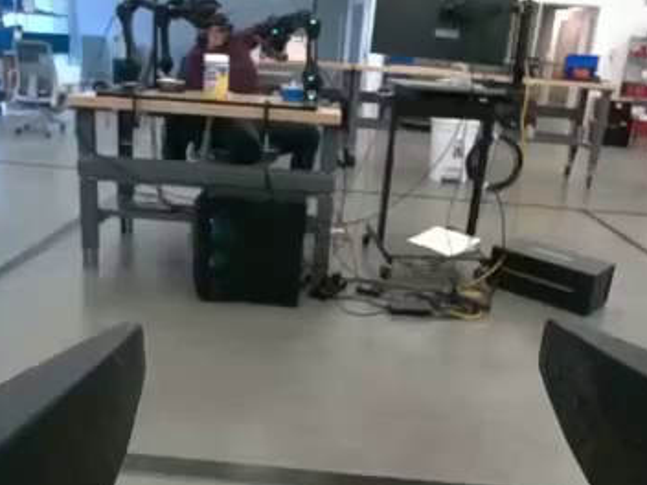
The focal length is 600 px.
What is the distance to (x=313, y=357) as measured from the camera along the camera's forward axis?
1801 mm

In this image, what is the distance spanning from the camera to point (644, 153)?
4.951 metres

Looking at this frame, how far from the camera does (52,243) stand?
2417mm

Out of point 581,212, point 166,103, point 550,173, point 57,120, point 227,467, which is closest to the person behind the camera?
point 227,467

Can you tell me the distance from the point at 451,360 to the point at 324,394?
1.509 ft

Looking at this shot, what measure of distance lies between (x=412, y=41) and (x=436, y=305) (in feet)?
3.114

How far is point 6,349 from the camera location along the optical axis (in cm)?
164.2

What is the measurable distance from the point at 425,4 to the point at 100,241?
5.242ft

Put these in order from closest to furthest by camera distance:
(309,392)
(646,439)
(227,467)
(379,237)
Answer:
(646,439) → (227,467) → (309,392) → (379,237)

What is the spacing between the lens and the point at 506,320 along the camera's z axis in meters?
2.171

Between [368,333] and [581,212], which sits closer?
[368,333]

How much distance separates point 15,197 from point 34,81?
161.9 centimetres

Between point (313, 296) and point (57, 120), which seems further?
point (57, 120)

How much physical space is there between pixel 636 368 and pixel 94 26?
4.266 meters

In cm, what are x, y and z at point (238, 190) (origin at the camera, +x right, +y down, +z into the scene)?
(-29.5, -17.9, 204.9)

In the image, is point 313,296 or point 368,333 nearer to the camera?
point 368,333

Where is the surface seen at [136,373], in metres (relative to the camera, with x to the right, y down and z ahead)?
(-0.032, 0.023, 0.102)

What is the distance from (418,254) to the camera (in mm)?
2622

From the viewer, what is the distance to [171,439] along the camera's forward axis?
138.0cm

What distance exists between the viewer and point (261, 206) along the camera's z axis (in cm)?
202.6

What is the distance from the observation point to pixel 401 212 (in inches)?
124.72

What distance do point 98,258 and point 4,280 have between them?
1.201ft

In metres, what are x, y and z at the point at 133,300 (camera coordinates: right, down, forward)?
(-0.653, 0.198, 2.024)
